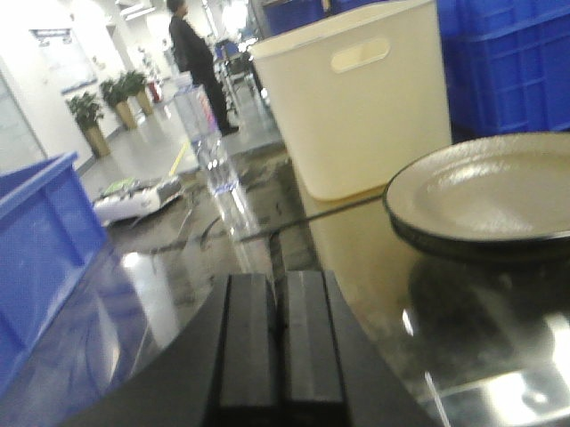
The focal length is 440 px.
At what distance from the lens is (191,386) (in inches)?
2.79

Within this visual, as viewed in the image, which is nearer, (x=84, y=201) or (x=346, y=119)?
(x=346, y=119)

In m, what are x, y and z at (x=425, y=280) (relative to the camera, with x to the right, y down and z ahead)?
(0.145, 0.085, 0.428)

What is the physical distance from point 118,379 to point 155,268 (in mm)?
214

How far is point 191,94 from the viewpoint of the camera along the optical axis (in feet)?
2.55

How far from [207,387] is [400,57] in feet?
1.84

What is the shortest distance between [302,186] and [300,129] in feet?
0.52

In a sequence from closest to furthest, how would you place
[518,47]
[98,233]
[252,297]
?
1. [252,297]
2. [518,47]
3. [98,233]

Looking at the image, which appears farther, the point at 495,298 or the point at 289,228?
the point at 289,228

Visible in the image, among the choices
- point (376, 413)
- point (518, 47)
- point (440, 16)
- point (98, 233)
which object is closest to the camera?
point (376, 413)

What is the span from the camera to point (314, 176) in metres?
0.64

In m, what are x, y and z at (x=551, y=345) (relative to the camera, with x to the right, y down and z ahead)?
(0.198, 0.110, 0.318)

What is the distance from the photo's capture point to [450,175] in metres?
0.48

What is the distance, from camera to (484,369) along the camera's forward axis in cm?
31.8

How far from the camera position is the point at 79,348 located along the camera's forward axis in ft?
1.66

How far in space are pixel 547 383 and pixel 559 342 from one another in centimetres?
4.0

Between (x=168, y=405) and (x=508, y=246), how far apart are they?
331mm

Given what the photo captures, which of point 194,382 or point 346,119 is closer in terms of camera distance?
point 194,382

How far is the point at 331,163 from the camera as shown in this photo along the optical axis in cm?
61.4

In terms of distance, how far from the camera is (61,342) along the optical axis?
1.728 feet

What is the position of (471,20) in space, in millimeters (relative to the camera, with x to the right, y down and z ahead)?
(260, -231, 590)

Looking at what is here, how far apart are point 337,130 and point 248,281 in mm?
504

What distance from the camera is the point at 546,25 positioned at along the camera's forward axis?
22.36 inches
